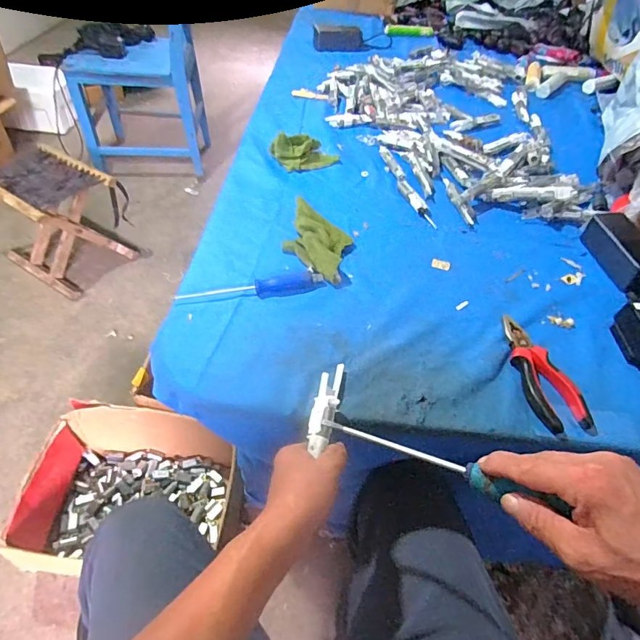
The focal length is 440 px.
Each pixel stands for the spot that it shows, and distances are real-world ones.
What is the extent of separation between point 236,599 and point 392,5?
5.539 feet

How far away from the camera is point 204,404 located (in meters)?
0.482

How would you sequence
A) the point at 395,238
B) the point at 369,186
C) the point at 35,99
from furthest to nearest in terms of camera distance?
the point at 35,99, the point at 369,186, the point at 395,238

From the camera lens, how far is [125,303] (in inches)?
54.03

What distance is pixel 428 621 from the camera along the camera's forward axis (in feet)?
1.433

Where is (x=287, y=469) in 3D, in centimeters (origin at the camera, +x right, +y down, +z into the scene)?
(-2.9, 13.6, 40.3)

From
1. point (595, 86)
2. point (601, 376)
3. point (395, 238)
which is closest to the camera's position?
point (601, 376)

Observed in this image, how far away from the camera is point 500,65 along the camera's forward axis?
1135 mm

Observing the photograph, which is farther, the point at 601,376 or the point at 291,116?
the point at 291,116

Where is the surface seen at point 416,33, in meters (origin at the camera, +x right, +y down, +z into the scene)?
(0.292, -0.870, 1.351)

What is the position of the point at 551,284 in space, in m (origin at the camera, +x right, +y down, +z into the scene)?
(0.327, -0.051, 0.628)

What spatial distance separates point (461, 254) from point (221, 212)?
0.369m

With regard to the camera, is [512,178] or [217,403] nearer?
[217,403]

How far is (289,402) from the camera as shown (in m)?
0.476

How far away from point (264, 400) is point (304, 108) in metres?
0.709

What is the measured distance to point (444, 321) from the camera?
1.864 ft

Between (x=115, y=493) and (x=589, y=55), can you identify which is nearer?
(x=115, y=493)

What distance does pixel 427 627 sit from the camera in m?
0.432

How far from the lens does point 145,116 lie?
2.125 metres

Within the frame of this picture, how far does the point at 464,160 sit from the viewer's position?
32.14 inches

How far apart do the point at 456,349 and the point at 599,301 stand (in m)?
0.237

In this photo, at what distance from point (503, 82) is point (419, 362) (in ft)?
3.057

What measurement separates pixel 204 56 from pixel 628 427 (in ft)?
8.649
